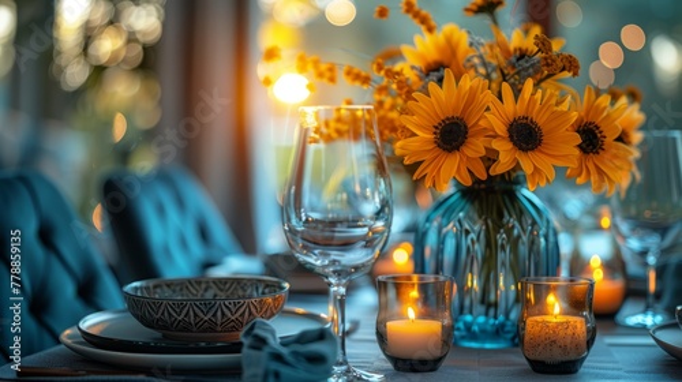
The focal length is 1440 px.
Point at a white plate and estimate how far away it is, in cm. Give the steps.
Location: (187, 358)
Edges: (67, 347), (323, 322)
Span in pixels = sqrt((323 - 67)^2 + (347 - 322)^2) = 257 px
Real span ≈ 24.5 cm
Distance from the camera = focal length * real span / span in pixels = 1440 * 24.5 / 257 = 137.3 cm
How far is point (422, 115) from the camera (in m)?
1.47
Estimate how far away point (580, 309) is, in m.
1.41
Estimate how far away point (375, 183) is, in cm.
143.8
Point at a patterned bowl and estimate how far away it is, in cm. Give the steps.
Location: (205, 304)
Edges: (128, 309), (285, 300)
Span in pixels = sqrt((285 - 128)^2 + (309 - 300)^2) = 157 px
Real span ≈ 15.4 cm
Distance from the camera = focal length * real span / span in pixels = 1440 * 15.4 / 157 = 141.2 cm
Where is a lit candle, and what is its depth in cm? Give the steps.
Location: (555, 336)
Edges: (524, 336), (587, 334)
Span in pixels = sqrt((587 - 524)^2 + (336 - 334)^2) = 63 px
Real span ≈ 6.1 cm
Distance from the camera = focal length * real span / span in pixels = 1440 * 6.1 / 63 = 139.4 cm
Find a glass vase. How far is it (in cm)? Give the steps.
Location: (487, 254)
Edges: (480, 347), (493, 176)
Span in pixels = sqrt((493 - 480)^2 + (347 - 176)^2) = 171 px
Real span ≈ 18.6 cm
Distance from the camera = focal length * real span / span in pixels = 1440 * 18.6 / 171 = 156.6 cm
